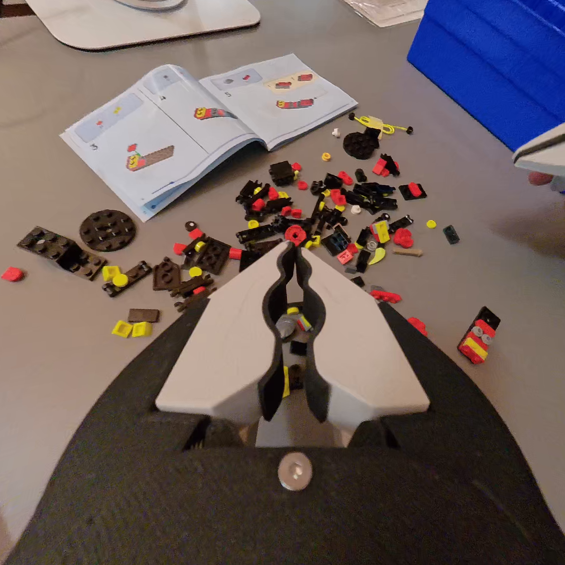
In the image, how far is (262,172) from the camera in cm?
24.9

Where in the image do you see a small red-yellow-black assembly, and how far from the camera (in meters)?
(478, 340), 0.206 meters

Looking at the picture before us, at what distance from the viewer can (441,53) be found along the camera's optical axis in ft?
1.102

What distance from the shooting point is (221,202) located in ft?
0.749

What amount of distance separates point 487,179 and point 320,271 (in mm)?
301

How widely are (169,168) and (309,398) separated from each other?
0.644 feet

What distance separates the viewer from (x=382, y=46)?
14.94 inches

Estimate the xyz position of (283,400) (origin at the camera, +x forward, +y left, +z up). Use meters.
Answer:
(0.176, -0.002, -0.070)

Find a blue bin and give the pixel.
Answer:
(526, 42)

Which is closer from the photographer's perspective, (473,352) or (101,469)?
(101,469)

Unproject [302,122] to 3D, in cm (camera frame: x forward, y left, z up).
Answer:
(28.0, -2.1, 15.9)

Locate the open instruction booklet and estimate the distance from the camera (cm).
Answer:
(202, 128), 22.4 cm

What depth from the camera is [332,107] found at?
0.297m

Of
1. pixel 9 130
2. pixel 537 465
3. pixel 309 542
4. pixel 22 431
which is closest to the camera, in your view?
pixel 309 542

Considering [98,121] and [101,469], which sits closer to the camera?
[101,469]

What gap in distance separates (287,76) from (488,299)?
30.3 centimetres

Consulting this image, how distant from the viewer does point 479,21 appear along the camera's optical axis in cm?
28.8

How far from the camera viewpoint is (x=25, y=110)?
0.234 metres

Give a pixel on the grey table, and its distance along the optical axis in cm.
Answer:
(49, 359), 16.7 cm

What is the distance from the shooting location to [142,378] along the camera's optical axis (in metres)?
0.073

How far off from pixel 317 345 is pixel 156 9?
413 millimetres
